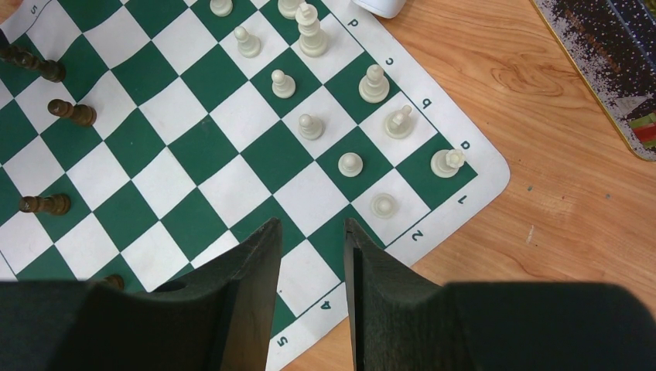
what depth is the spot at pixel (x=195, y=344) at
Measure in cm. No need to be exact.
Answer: roughly 5 cm
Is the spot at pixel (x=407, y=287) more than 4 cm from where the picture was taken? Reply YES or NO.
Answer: YES
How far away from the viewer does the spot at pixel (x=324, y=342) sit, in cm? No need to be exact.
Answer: roughly 21 cm
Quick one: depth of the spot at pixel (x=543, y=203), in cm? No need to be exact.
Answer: roughly 21 cm
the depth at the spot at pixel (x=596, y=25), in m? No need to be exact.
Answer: roughly 0.18 m
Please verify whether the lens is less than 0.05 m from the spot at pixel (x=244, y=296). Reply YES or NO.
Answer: NO
